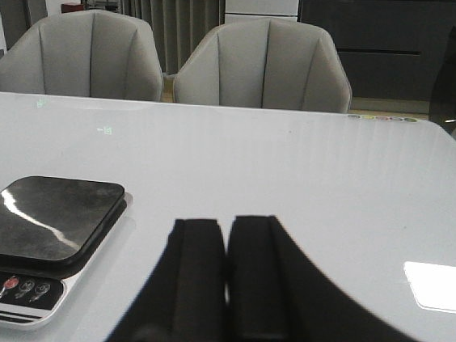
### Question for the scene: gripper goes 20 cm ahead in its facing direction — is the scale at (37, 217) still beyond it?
Yes.

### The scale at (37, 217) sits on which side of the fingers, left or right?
left

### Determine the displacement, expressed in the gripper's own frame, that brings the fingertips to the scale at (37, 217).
18.7 cm left, 14.8 cm down, 25.5 cm forward.

